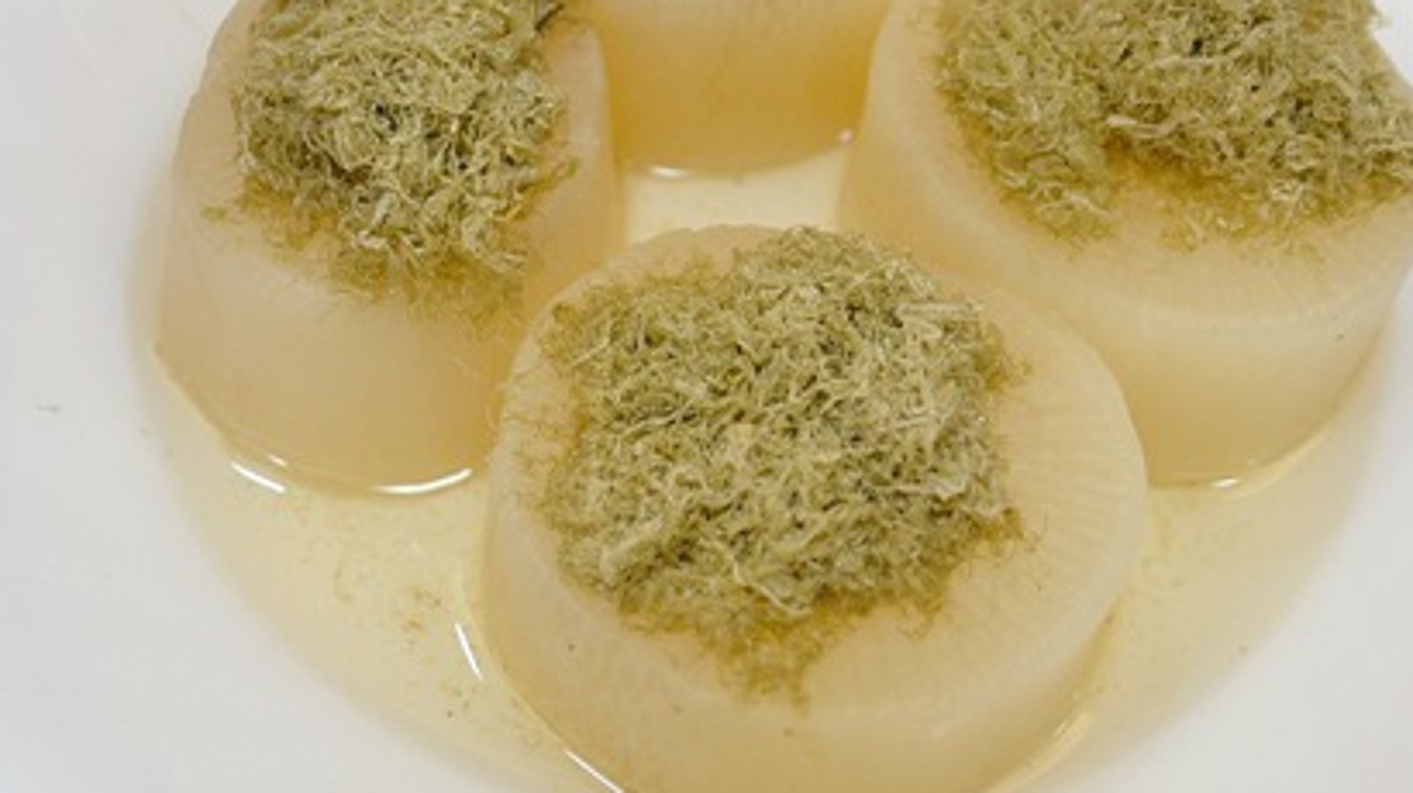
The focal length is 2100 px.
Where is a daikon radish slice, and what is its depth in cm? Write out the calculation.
Pixel: (801, 529)
Edge pixels: (491, 487), (1132, 570)
Span in the image = √((1132 - 491)² + (570 - 487)²) = 646 px
True span ≈ 7.2 cm
Distance from the camera = focal length × true span / span in the image = 2100 × 7.2 / 646 = 23.4 cm
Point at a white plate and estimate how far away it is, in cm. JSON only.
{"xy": [1232, 684], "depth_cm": 23.8}
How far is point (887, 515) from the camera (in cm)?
23.0
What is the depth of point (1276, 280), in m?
0.262
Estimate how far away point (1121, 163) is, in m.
0.269
